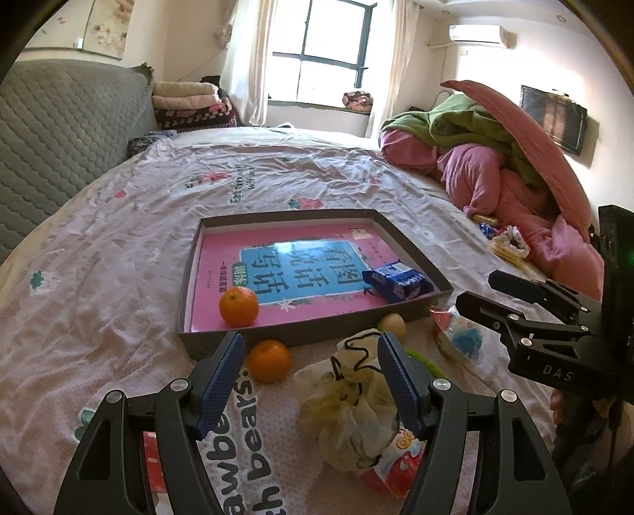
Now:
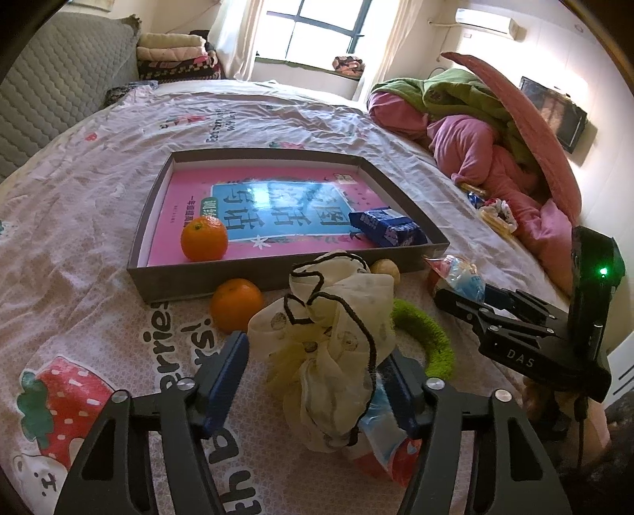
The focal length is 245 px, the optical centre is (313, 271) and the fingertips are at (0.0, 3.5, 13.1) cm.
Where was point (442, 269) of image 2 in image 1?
[444, 321]
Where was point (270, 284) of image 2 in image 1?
[296, 341]
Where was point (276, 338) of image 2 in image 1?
[310, 385]
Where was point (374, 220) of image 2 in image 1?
[383, 277]
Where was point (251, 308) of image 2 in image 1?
[281, 362]
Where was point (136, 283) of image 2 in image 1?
[185, 344]
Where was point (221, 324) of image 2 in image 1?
[257, 375]
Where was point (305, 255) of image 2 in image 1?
[326, 318]
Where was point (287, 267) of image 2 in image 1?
[309, 329]
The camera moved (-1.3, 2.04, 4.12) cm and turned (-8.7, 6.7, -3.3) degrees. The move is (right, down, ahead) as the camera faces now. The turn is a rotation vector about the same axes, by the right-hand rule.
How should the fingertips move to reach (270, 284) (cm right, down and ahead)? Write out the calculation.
In image 1: (296, 341)
Lens distortion: too large to triangulate
Depth ≈ 18.6 cm
Right of the camera = (x − centre x) × depth / focal length = (270 − 313) × 18.6 / 245 = -3.3 cm
Down from the camera = (y − centre y) × depth / focal length = (284 − 271) × 18.6 / 245 = 1.0 cm
Offset = (right, down, depth) − fingertips = (-3.3, 1.0, 18.6) − (0.0, 3.5, 13.1) = (-3.3, -2.5, 5.5) cm
Would the fingertips close on that exact spot? no
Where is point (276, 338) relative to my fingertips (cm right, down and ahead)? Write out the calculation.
In image 1: (310, 385)
Lens distortion: small
Corrected for the turn = (310, 385) rotated by (8.7, -6.7, 3.3) degrees = (277, 342)
Parallax in y = 342 − 338 = 4 px, too small to triangulate
Depth ≈ 11.6 cm
Right of the camera = (x − centre x) × depth / focal length = (276 − 313) × 11.6 / 245 = -1.8 cm
Down from the camera = (y − centre y) × depth / focal length = (338 − 271) × 11.6 / 245 = 3.2 cm
Offset = (right, down, depth) − fingertips = (-1.8, 3.2, 11.6) − (0.0, 3.5, 13.1) = (-1.8, -0.3, -1.5) cm
Would the fingertips close on that exact spot? yes
